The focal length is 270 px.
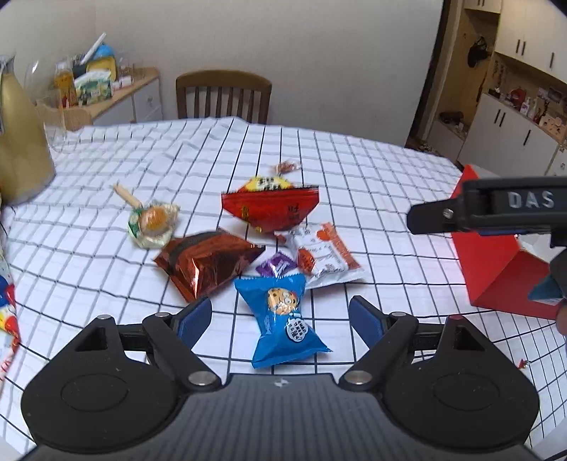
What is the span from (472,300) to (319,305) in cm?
20.8

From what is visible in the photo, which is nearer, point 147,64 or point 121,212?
point 121,212

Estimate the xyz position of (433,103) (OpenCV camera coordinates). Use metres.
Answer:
(1.715, -1.484, 2.350)

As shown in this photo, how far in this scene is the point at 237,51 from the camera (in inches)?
36.54

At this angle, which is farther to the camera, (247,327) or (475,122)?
(475,122)

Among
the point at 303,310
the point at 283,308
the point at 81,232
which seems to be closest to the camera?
the point at 283,308

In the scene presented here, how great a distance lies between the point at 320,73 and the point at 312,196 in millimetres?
1015

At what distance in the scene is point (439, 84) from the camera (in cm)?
219.4

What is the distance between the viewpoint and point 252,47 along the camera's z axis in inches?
36.15

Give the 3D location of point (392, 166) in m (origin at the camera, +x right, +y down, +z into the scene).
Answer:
(0.231, -0.143, 0.505)

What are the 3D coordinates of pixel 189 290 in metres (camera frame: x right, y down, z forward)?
(-0.079, 0.046, 0.215)

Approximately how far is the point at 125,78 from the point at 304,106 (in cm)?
80.3

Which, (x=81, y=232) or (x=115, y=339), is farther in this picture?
(x=81, y=232)

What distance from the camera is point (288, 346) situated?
0.20 m

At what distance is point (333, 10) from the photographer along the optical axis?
80.0cm

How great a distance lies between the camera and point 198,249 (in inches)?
9.26

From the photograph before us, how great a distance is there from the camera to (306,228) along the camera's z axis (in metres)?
0.30

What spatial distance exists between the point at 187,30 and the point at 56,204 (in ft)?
3.19

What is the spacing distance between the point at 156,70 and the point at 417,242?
3.998ft

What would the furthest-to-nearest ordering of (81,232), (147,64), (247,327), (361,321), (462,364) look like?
(147,64)
(81,232)
(247,327)
(361,321)
(462,364)

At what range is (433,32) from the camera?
0.82 metres

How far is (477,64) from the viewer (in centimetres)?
181.2

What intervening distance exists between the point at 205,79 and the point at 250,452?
48.17 inches
